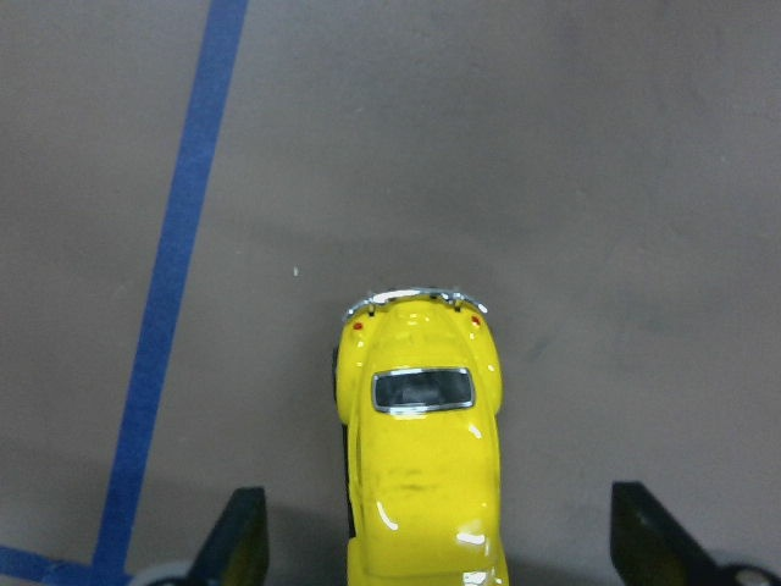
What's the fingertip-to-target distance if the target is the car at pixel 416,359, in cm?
Distance is 4.5 cm.
